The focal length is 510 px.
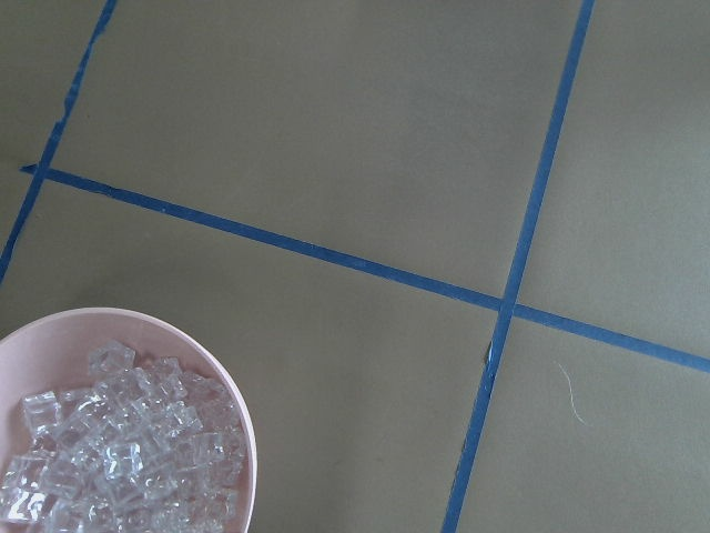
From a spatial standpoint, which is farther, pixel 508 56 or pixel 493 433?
pixel 508 56

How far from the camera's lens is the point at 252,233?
418 millimetres

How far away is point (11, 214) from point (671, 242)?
539 millimetres

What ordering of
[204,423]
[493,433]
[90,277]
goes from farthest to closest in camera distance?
[90,277] → [493,433] → [204,423]

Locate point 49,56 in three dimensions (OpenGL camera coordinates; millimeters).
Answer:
(-270, 184, -450)

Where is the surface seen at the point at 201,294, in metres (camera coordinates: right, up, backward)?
(-0.125, -0.024, -0.412)

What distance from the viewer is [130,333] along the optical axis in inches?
13.64

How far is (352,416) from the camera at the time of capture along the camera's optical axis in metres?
0.394

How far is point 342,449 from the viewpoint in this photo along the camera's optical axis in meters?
0.390

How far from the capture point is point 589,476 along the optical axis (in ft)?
1.249

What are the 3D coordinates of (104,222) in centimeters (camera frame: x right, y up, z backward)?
(-20.8, 3.5, -42.5)

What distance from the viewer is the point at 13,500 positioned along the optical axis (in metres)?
0.341

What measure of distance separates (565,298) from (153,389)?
1.034 feet

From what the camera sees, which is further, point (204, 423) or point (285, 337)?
point (285, 337)

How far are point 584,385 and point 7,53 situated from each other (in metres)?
0.561

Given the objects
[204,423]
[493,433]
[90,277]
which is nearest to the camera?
[204,423]

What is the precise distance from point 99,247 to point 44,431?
5.76 inches

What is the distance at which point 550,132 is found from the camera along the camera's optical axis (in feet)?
1.383

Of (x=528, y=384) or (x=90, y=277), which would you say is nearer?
(x=528, y=384)

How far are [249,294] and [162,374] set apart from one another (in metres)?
0.088

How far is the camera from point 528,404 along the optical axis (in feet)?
1.280

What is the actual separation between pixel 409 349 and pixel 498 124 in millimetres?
198

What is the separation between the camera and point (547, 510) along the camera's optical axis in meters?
0.378
